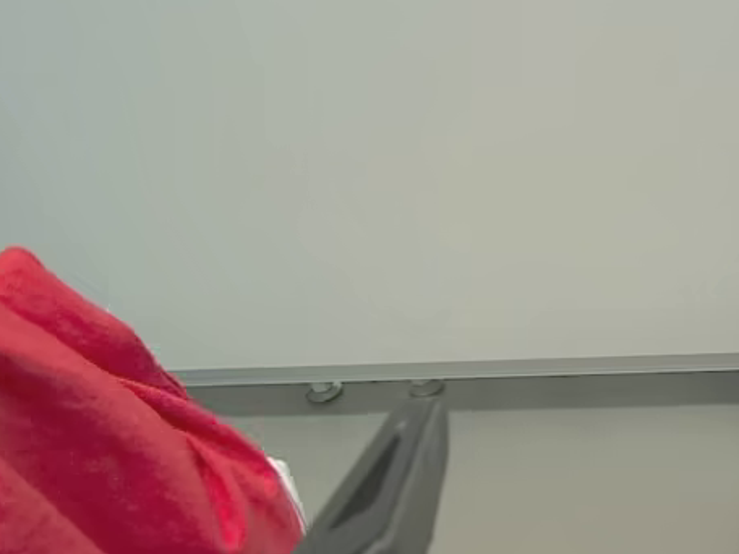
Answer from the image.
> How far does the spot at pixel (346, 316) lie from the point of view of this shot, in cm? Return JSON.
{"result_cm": 75.2}
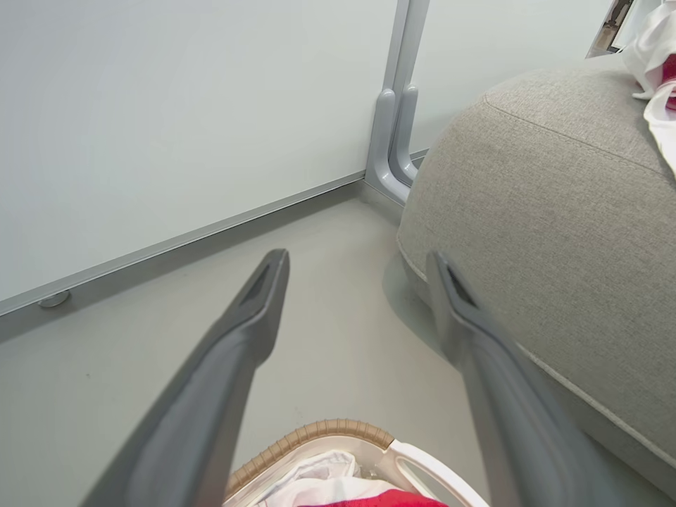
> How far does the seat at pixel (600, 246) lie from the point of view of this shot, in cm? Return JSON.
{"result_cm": 27.5}
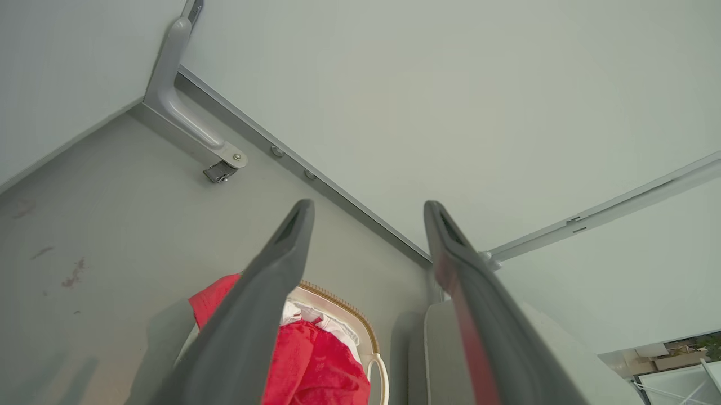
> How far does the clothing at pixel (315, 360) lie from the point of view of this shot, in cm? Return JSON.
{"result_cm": 41.8}
